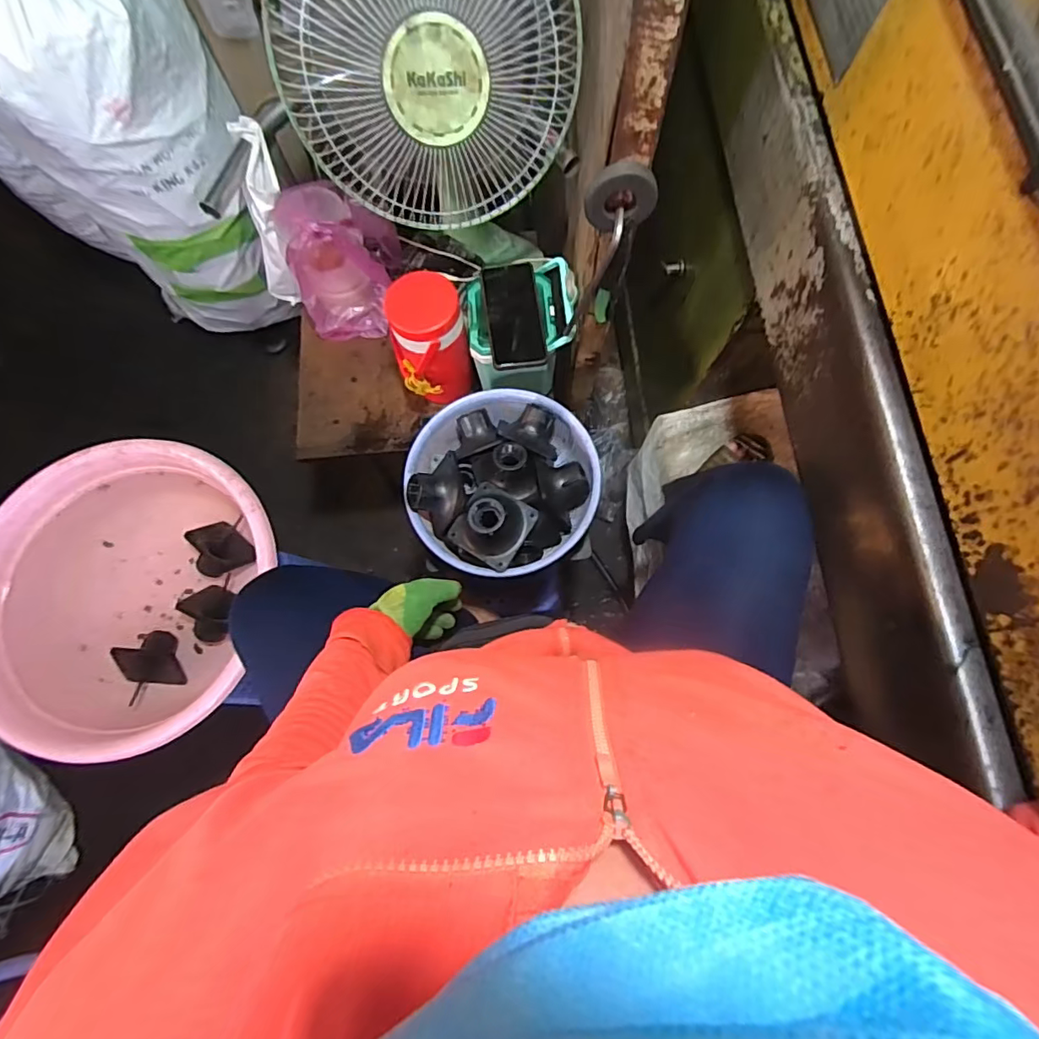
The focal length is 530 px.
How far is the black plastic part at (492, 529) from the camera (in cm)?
66.5
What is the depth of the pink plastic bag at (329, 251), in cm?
85.7
